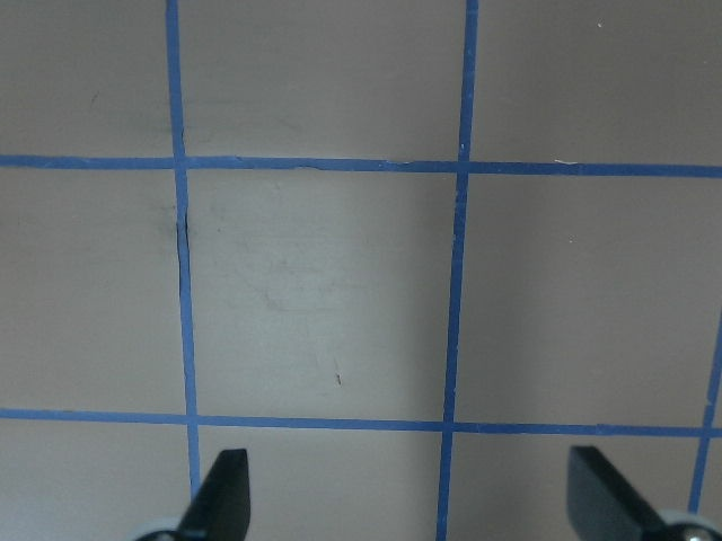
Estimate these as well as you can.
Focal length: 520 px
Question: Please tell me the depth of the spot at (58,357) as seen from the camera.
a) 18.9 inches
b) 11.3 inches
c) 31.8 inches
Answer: a

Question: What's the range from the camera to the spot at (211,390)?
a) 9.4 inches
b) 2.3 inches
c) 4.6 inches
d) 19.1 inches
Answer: d

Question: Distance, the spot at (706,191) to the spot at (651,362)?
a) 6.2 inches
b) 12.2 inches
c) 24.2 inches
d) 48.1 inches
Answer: a

